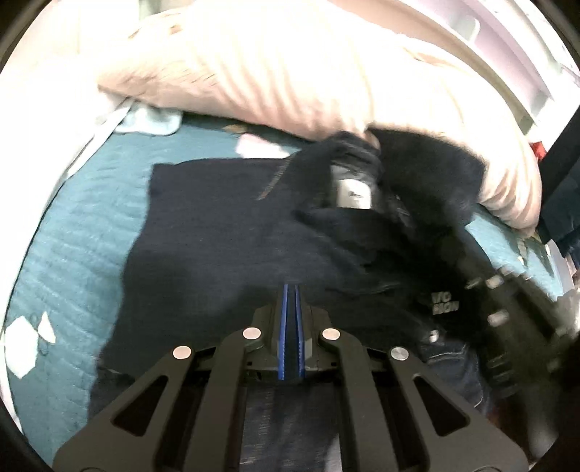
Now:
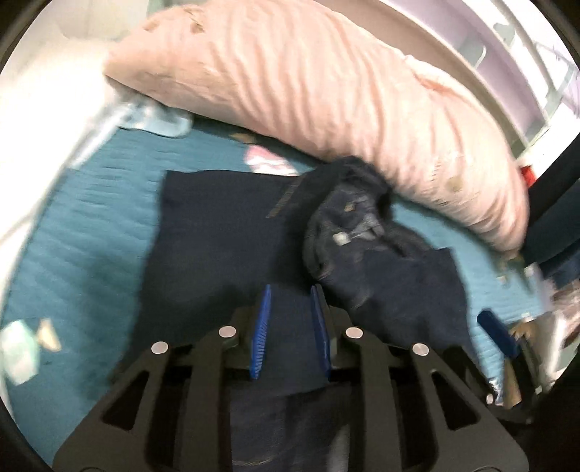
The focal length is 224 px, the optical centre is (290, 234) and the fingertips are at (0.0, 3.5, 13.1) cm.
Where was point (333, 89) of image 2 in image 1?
[317, 69]
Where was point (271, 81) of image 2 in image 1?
[251, 67]
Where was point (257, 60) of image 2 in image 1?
[236, 50]
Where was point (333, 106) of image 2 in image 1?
[318, 85]
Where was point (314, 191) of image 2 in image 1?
[304, 171]
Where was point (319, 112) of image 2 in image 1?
[304, 92]
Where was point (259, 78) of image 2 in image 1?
[239, 66]
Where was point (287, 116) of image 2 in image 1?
[272, 101]
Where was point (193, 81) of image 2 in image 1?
[177, 78]
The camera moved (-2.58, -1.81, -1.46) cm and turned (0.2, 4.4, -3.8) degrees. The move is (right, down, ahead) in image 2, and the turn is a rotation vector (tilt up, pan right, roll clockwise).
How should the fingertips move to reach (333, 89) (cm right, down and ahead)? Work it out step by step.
Match in image 1: (317, 69)
Lens distortion: noticeable, but triangulation still works here
With the camera's turn undone = (317, 69) rotated by (-0.2, -4.4, 3.8) degrees = (310, 73)
Shift in x = 310 - 333 = -23 px
Pixels from centre = 310 - 290 = 20 px
Depth = (focal length × move right - pixels from centre × move ahead) / shift = (224 × (-2.58) - 20 × (-1.46)) / (-23) = (-577.92 - (-29.2)) / (-23) = -548.72 / (-23) = 23.9 cm
Right of the camera ≈ 5.5 cm
Down from the camera ≈ -18.5 cm
Offset = (right, down, depth) - fingertips = (5.5, -18.5, 23.9) - (0.0, 3.5, 13.1) = (5.5, -22.0, 10.8) cm
Between the fingers? no
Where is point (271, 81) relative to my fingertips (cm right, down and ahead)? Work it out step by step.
Match in image 1: (251, 67)
Lens distortion: too large to triangulate
Estimated depth ≈ 22.0 cm
Right of the camera ≈ -2.2 cm
Down from the camera ≈ -18.2 cm
Offset = (right, down, depth) - fingertips = (-2.2, -18.2, 22.0) - (0.0, 3.5, 13.1) = (-2.2, -21.7, 8.9) cm
Between the fingers? no
